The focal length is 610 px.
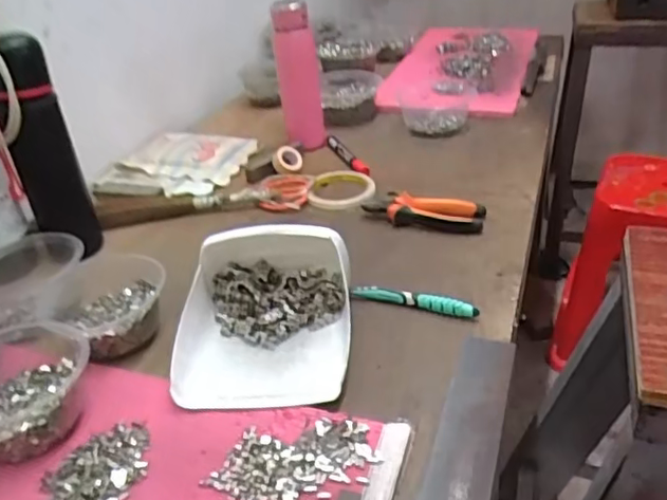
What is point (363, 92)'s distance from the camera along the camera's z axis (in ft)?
3.56

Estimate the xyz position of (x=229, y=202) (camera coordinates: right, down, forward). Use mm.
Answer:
(-137, -64, 824)

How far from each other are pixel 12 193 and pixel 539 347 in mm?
1218

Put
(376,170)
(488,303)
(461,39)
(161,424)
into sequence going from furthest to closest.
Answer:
(461,39) > (376,170) > (488,303) > (161,424)

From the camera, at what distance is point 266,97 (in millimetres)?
1168

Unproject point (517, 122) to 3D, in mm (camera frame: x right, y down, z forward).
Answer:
(304, -212, 988)

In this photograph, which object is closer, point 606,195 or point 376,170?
point 376,170

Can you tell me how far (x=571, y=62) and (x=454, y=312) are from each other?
115.2 centimetres

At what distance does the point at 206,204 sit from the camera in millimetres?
825

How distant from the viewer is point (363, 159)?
90.1 cm

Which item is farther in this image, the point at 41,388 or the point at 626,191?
the point at 626,191

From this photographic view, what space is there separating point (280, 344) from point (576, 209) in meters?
1.74

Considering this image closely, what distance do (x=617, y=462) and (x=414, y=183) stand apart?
16.81 inches

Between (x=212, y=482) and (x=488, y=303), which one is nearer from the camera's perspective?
(x=212, y=482)

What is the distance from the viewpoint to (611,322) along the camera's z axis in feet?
2.68

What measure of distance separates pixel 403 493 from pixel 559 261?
4.744 ft

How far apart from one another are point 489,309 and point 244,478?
290 millimetres

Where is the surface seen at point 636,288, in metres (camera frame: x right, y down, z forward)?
(0.339, 0.043, 0.668)

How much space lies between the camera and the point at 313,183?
0.85 m

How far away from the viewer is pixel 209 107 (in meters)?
1.24

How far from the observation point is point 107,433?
1.654 feet

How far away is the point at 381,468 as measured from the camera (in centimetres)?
45.5

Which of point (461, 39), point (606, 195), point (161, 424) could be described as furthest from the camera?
point (461, 39)
